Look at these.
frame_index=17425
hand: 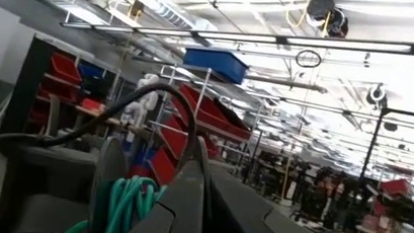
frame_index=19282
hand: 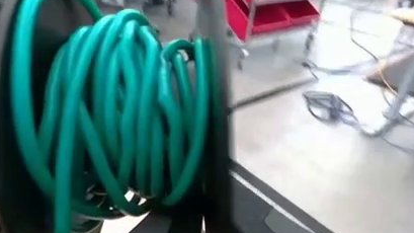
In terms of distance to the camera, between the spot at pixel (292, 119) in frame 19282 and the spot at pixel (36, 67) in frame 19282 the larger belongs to the spot at pixel (292, 119) in frame 19282.
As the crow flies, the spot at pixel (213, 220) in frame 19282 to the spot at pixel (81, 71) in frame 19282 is 5 cm.
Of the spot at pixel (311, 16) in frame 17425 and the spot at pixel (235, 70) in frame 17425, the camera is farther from the spot at pixel (311, 16) in frame 17425.
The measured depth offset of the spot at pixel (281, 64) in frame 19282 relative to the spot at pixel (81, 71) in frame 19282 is 318 cm.
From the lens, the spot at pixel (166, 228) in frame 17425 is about 6 cm away.
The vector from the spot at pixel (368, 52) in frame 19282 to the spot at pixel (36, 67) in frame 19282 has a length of 417 cm.
